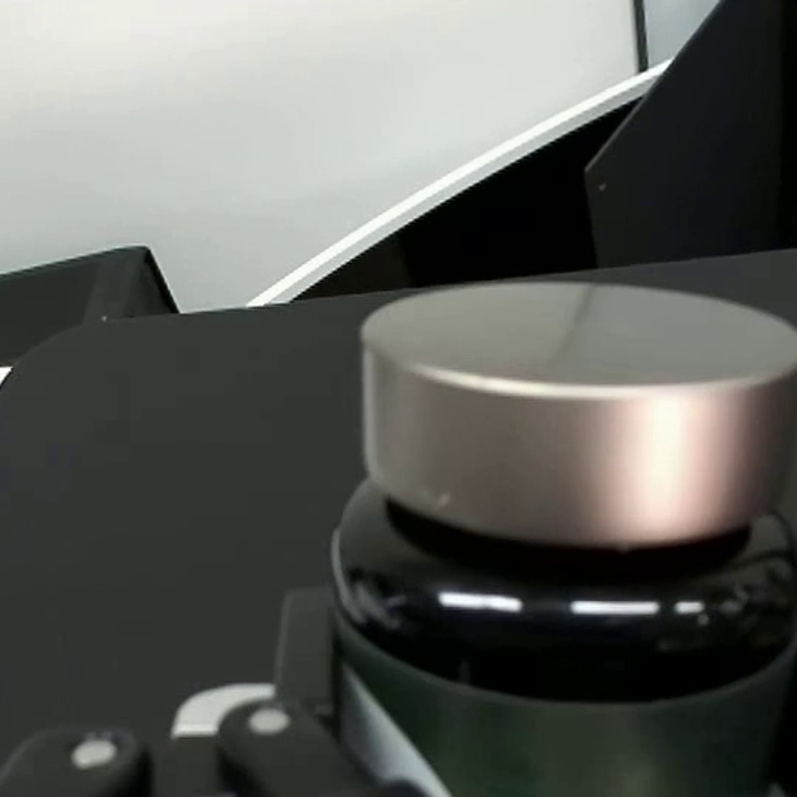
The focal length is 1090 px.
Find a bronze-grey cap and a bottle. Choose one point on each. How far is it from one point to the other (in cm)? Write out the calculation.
Bronze-grey cap: at (576, 405), depth ≈ 11.7 cm
Bottle: at (570, 573), depth ≈ 12.7 cm
Offset across the image ≈ 1.9 cm
Depth offset = 12.7 - 11.7 = 1.0 cm
Straight-line distance = √(offset across the image² + depth offset²) = √(1.9² + 1.0²) = 2.1 cm
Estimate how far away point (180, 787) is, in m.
0.118
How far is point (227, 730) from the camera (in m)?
0.121
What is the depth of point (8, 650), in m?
0.536
